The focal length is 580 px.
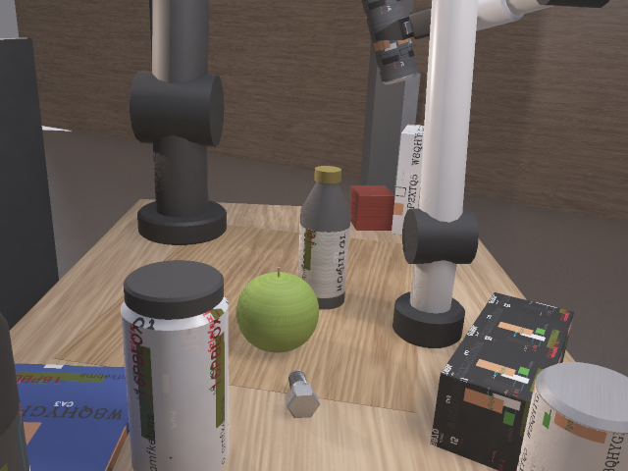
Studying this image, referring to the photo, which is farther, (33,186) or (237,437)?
(33,186)

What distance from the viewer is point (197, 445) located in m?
0.40

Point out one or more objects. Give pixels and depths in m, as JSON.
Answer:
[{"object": "bottle", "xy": [325, 238], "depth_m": 0.647}, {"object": "block", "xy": [371, 207], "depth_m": 0.938}, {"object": "jar", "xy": [177, 366], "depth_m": 0.369}, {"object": "box", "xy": [497, 380], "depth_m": 0.436}]

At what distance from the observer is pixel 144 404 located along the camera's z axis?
0.38 meters

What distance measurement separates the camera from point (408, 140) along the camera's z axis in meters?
0.89

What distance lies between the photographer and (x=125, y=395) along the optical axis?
0.49 meters

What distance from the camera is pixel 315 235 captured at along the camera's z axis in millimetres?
648

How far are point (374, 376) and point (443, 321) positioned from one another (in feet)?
0.32

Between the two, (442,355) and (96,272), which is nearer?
(442,355)

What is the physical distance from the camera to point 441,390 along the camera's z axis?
44.6 centimetres

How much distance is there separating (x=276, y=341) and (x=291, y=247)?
321mm

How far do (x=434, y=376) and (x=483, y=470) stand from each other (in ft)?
0.41

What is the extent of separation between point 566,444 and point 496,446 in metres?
0.12

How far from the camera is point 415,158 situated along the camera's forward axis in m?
0.90

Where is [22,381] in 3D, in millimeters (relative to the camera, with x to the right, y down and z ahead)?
(-253, 126, 501)

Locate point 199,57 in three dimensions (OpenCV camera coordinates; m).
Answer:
(-0.160, -0.250, 0.811)

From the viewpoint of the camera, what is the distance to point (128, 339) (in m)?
0.37

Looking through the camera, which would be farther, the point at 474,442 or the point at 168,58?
the point at 168,58
